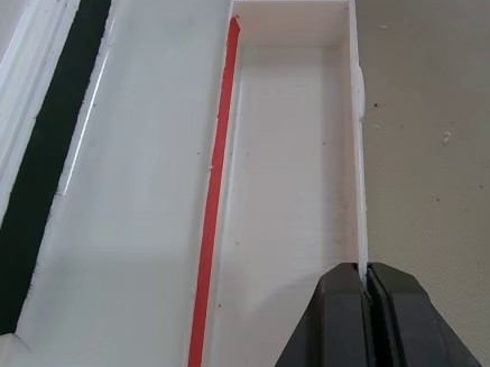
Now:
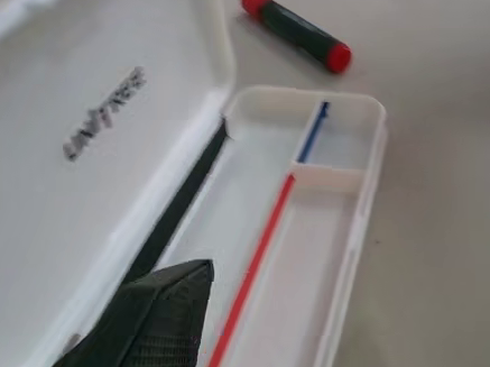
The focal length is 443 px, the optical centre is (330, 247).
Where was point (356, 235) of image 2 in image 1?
[358, 93]
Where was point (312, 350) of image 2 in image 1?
hidden
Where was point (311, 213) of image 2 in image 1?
[280, 79]
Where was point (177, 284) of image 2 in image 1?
on the gripper
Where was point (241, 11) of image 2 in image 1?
out of view
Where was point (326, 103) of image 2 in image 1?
out of view
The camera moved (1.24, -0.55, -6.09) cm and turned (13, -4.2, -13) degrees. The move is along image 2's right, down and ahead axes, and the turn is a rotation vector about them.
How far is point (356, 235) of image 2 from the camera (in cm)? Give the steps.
Same point in image 1: (358, 93)
Lens distortion: small
With the camera's turn undone = (358, 93) rotated by (-13, 4.2, 13) degrees = (410, 211)
Parallax in x = 410 - 356 = 54 px
Pixels from centre = 410 - 330 = 80 px
Depth = (focal length × move right - pixels from centre × move ahead) / parallax = (443 × 1.24 - 80 × (-6.09)) / 54 = (549.32 - (-487.2)) / 54 = 1036.52 / 54 = 19.2 cm
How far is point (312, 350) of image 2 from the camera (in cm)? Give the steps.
Same point in image 1: hidden, so can't triangulate
Depth by eye ≈ 16.0 cm
